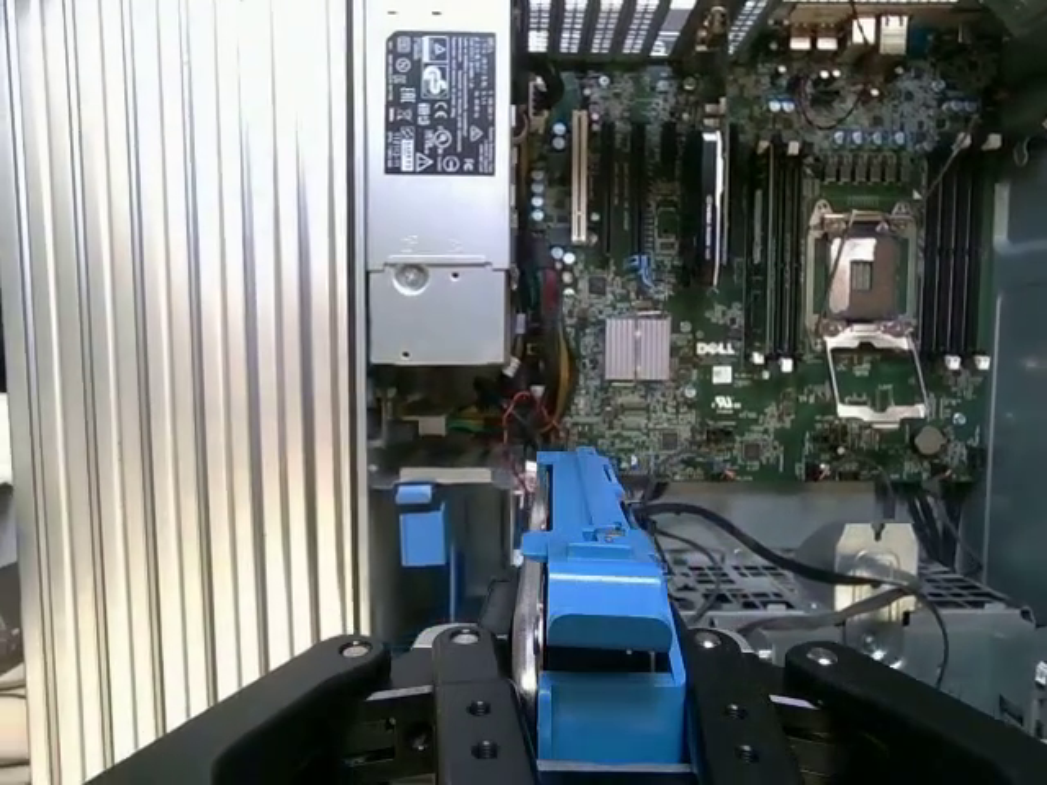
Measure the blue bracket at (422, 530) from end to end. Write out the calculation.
Actual span ≈ 4.1 cm
Endpoints: (418, 483), (426, 566)
Span in pixels = sqrt((426 - 418)^2 + (566 - 483)^2) = 83 px
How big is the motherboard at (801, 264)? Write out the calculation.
Actual span ≈ 31.3 cm
Endpoints: (542, 264), (990, 264)
Span in pixels = 990 - 542 = 448 px
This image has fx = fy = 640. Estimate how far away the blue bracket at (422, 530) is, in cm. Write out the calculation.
Depth = focal length * actual span / span in pixels = 640 * 4.1 / 83 = 31.6 cm
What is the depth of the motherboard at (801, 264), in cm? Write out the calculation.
Depth = focal length * actual span / span in pixels = 640 * 31.3 / 448 = 44.7 cm
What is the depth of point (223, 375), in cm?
46.5
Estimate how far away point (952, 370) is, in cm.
44.5
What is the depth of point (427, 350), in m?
0.298
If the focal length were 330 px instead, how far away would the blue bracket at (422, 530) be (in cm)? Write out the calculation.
Depth = focal length * actual span / span in pixels = 330 * 4.1 / 83 = 16.3 cm
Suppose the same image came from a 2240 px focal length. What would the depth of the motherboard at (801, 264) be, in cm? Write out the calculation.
Depth = focal length * actual span / span in pixels = 2240 * 31.3 / 448 = 156.5 cm
